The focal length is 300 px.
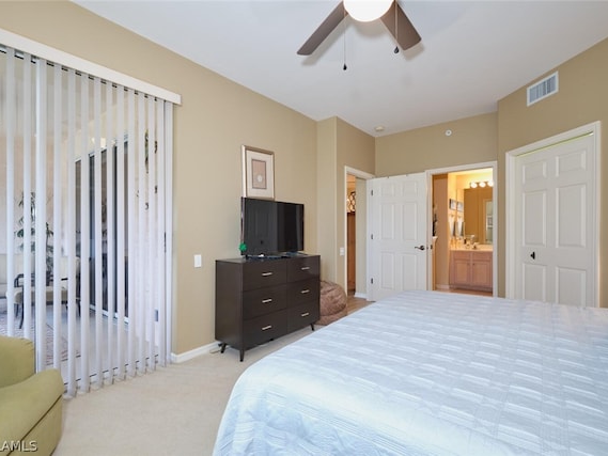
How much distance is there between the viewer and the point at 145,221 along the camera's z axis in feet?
8.21

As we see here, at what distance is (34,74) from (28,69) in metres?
0.06

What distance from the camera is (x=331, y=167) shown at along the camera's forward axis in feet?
14.2

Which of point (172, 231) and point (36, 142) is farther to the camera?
point (172, 231)

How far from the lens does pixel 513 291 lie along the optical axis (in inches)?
144

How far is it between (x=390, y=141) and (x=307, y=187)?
1950 mm

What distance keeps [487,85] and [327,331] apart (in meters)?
3.53

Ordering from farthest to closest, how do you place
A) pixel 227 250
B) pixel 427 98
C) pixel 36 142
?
pixel 427 98
pixel 227 250
pixel 36 142

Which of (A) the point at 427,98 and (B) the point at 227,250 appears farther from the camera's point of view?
(A) the point at 427,98

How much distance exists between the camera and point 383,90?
3.51 meters

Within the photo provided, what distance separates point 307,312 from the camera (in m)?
3.38

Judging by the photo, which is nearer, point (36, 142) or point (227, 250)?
point (36, 142)

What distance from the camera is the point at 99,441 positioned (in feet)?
5.49

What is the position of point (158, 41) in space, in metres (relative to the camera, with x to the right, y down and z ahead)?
(-1.25, -1.61, 2.55)

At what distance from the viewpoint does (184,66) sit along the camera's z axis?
9.14 feet

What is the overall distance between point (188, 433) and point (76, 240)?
1527 mm

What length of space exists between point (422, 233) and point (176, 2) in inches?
161

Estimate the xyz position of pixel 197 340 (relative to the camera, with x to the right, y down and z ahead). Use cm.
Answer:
(-102, 107, 285)

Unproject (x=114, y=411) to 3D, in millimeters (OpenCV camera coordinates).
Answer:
(-1235, 1201, 1944)

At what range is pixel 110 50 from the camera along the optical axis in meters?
2.30

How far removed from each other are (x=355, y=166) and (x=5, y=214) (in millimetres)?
4047

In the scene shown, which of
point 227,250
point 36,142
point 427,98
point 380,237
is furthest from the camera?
point 380,237

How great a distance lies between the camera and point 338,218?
4.36 meters
